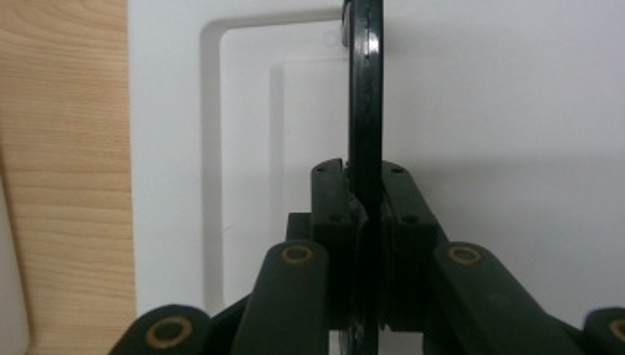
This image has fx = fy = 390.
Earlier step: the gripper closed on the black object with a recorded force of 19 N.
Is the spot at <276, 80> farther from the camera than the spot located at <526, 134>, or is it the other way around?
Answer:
The spot at <276, 80> lies farther out.
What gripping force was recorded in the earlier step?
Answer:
The recorded gripping force was 19 N.
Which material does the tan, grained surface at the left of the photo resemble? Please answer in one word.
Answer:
Wood
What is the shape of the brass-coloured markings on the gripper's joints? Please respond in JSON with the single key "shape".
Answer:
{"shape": "ring"}
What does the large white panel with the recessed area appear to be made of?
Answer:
The large white panel appears to be made of plastic.
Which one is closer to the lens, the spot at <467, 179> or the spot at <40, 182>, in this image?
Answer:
Pretty sure it's the spot at <467, 179>.
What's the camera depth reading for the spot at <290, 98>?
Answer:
The spot at <290, 98> sits about 7.0 inches away.
